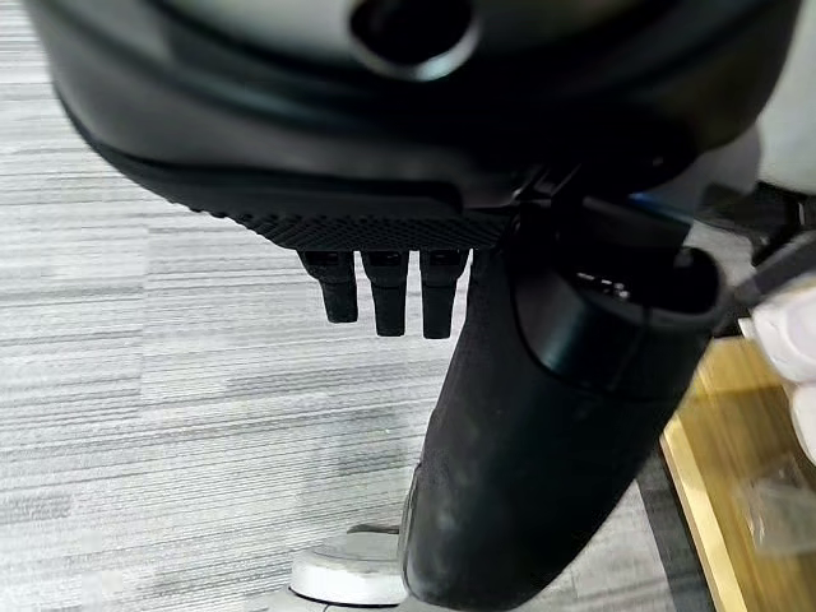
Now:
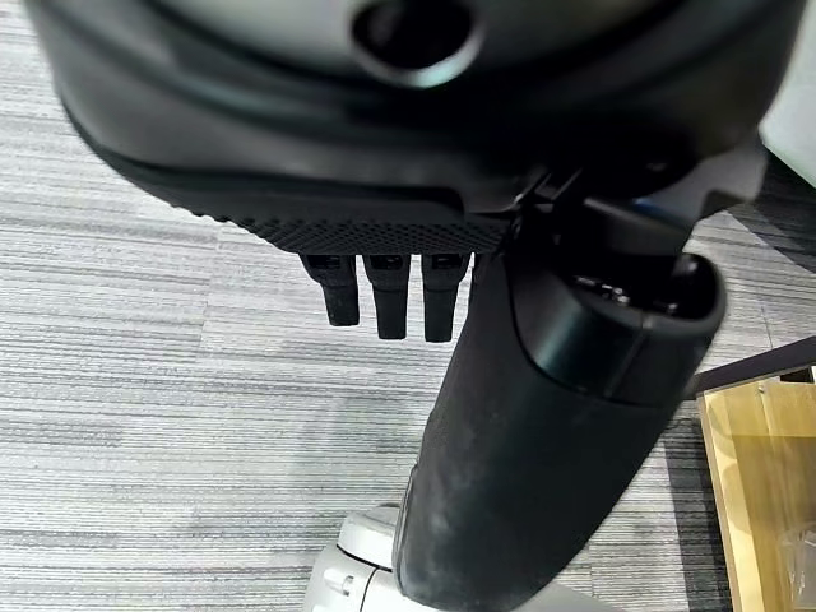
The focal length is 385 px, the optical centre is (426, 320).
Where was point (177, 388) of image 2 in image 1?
[123, 446]
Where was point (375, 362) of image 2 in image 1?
[327, 385]
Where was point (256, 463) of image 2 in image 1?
[216, 509]
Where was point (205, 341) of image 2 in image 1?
[145, 393]
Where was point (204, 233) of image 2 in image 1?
[130, 285]
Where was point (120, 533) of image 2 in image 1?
[82, 605]
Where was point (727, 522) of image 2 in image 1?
[680, 481]
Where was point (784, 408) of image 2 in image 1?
[718, 364]
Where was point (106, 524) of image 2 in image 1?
[67, 598]
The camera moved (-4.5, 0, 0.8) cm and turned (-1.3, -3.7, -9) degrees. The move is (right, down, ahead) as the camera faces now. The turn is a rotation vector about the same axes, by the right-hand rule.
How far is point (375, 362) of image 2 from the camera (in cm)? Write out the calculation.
In image 1: (327, 385)
Lens distortion: small
With the camera's turn undone = (327, 385) rotated by (1.3, 3.7, 9) degrees = (345, 361)
Parallax in x = 345 - 375 = -30 px
Pixels from centre = 345 - 426 = -81 px
Depth = (focal length * move right - pixels from centre * move ahead) / parallax = (385 * (-4.5) - (-81) * 0.8) / (-30) = (-1732.5 - (-64.8)) / (-30) = -1667.7 / (-30) = 55.6 cm
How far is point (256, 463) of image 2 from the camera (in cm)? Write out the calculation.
In image 1: (216, 509)
Lens distortion: small
With the camera's turn undone = (216, 509) rotated by (1.3, 3.7, 9) degrees = (224, 461)
Parallax in x = 224 - 256 = -32 px
Pixels from centre = 224 - 426 = -202 px
Depth = (focal length * move right - pixels from centre * move ahead) / parallax = (385 * (-4.5) - (-202) * 0.8) / (-32) = (-1732.5 - (-161.6)) / (-32) = -1570.9 / (-32) = 49.1 cm
